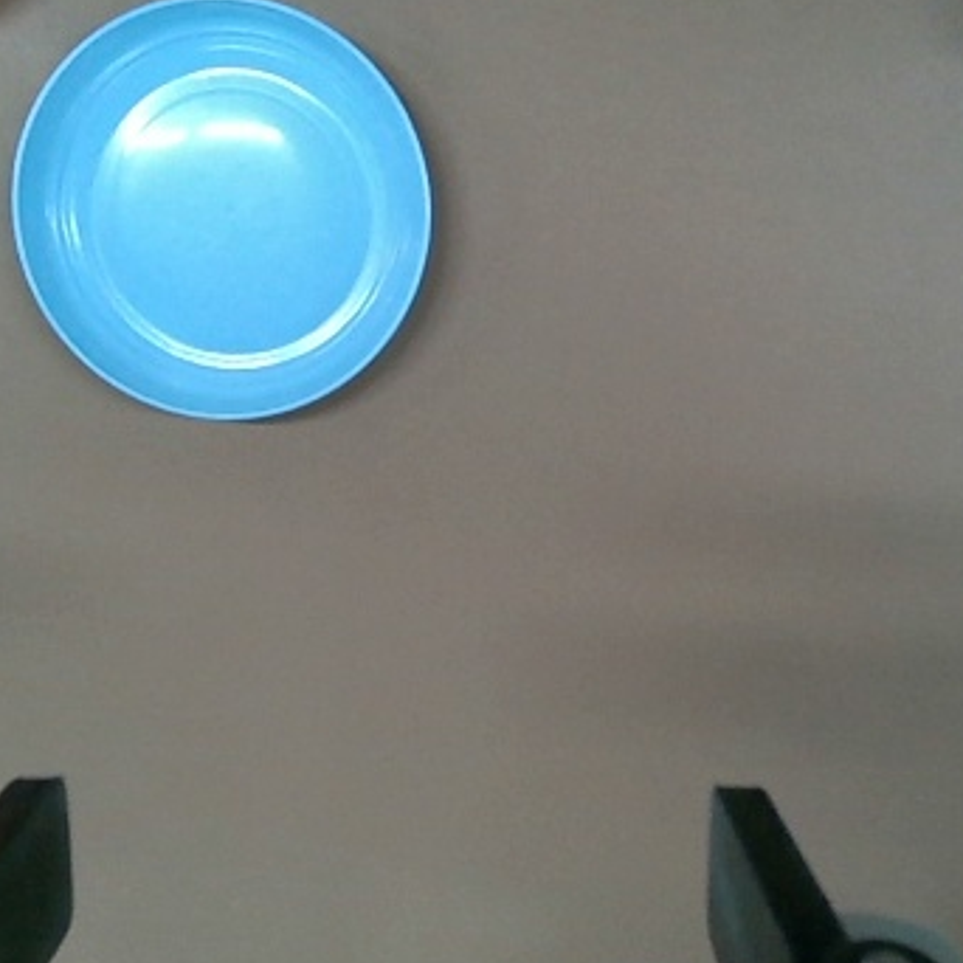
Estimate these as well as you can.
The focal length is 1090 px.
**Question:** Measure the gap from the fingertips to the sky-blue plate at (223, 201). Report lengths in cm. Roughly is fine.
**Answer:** Roughly 42 centimeters.

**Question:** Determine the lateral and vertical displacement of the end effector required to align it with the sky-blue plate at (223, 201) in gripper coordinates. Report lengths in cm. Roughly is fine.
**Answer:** 11 centimeters left; 12 centimeters up.

